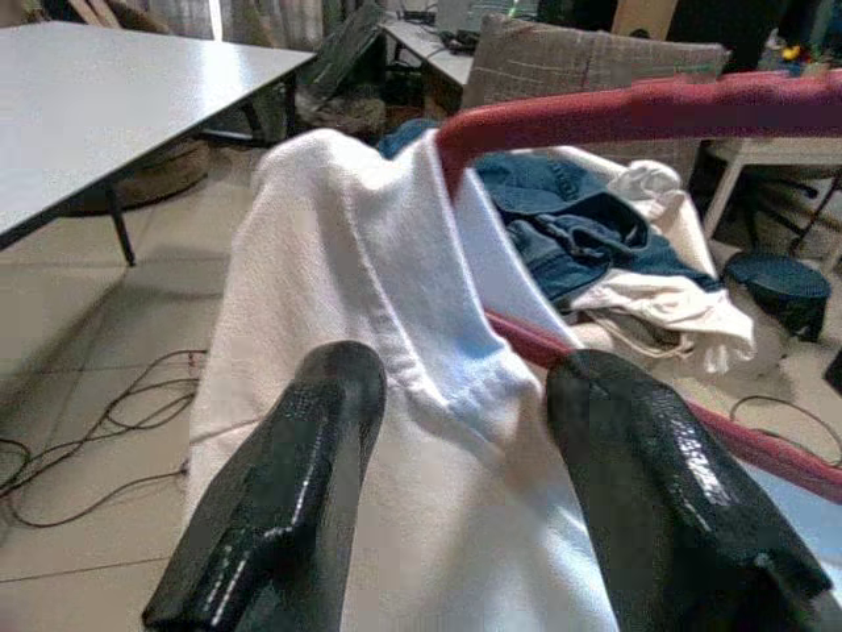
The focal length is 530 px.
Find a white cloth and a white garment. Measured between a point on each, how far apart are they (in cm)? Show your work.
White cloth: pixel (471, 540), depth ≈ 11.0 cm
White garment: pixel (674, 303), depth ≈ 44.1 cm
Offset in the image plane ≈ 20.9 cm
Depth offset = 44.1 − 11.0 = 33.1 cm
Total distance = √(offset in the image plane² + depth offset²) = √(20.9² + 33.1²) = 39.1 cm
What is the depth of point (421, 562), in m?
0.109
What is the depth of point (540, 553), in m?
0.109
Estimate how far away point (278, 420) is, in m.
0.070
